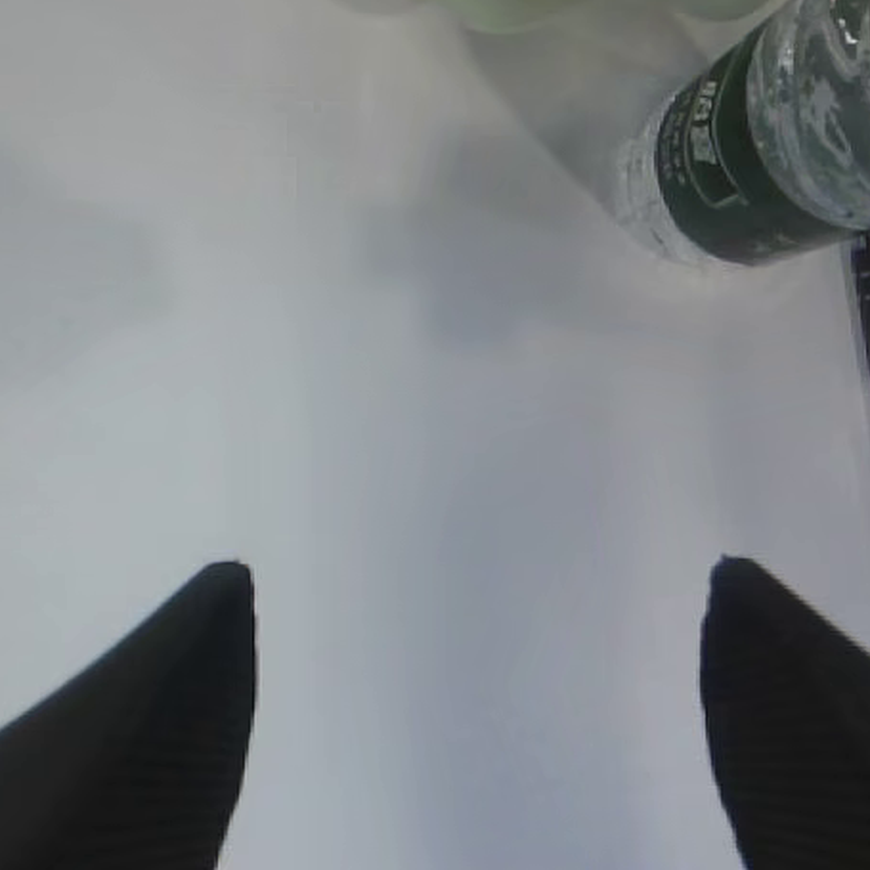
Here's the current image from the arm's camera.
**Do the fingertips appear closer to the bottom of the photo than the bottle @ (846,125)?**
Yep.

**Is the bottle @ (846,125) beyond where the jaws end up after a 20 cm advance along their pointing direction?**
nope

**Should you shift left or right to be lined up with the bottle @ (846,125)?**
Pretty sure it's right.

